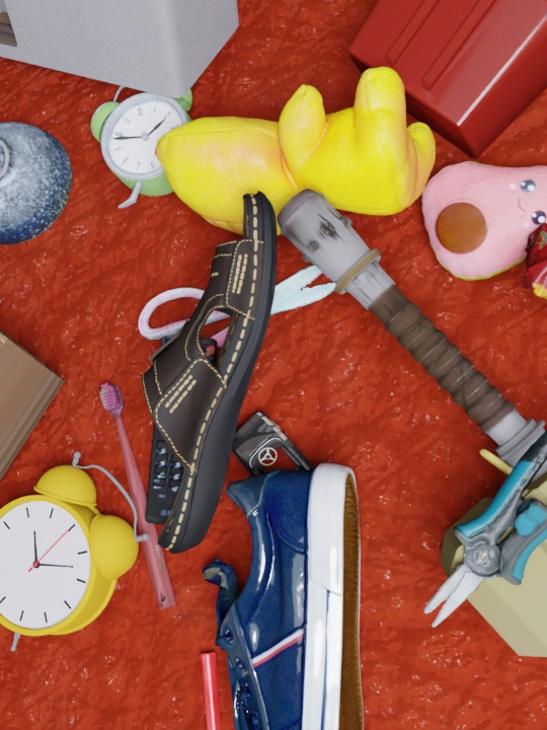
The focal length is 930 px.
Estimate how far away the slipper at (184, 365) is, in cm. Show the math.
Opposite edges: (259, 193), (163, 548)
Real span parallel to the image plane ≈ 26.5 cm
Span in the image = √((259 − 163)² + (548 − 193)²) = 368 px
Depth = focal length × real span ÷ span in the image = 930 × 26.5 ÷ 368 = 67.0 cm
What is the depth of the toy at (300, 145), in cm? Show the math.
Opposite edges: (174, 193), (432, 131)
Real span parallel to the image plane ≈ 20.0 cm
Span in the image = √((432 − 174)² + (193 − 131)²) = 265 px
Depth = focal length × real span ÷ span in the image = 930 × 20.0 ÷ 265 = 70.2 cm
